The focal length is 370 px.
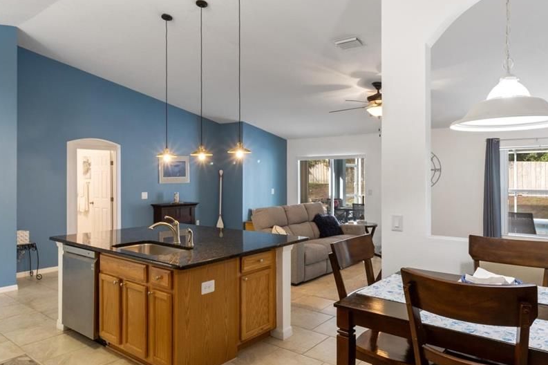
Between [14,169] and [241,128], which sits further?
[241,128]

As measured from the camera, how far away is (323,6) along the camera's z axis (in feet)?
11.9

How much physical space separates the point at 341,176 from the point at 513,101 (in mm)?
7271

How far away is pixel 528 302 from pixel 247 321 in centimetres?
242

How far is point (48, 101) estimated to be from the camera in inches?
236

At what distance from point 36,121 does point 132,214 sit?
218 centimetres

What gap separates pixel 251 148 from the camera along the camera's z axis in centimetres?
844

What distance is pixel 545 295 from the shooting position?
5.66 ft

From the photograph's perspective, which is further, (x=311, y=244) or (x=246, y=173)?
(x=246, y=173)

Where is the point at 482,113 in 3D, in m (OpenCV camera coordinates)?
(0.90, -0.30, 1.57)

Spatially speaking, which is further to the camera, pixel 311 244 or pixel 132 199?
pixel 132 199

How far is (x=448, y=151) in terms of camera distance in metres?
6.84

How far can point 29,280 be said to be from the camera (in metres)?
5.60

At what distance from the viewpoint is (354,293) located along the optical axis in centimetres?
182

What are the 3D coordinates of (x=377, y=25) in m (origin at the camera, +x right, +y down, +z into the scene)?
(1.08, -1.63, 3.83)

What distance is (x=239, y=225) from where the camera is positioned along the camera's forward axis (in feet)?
27.2

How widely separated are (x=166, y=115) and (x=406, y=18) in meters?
5.56

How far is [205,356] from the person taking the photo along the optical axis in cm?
278

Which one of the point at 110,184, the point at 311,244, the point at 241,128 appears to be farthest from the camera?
the point at 241,128

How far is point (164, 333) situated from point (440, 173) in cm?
597

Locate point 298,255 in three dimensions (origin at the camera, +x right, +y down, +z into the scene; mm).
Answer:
(342, 1015, 5136)

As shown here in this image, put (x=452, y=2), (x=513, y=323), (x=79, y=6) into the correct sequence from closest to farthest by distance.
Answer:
(x=513, y=323), (x=452, y=2), (x=79, y=6)

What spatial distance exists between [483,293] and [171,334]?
6.98 ft
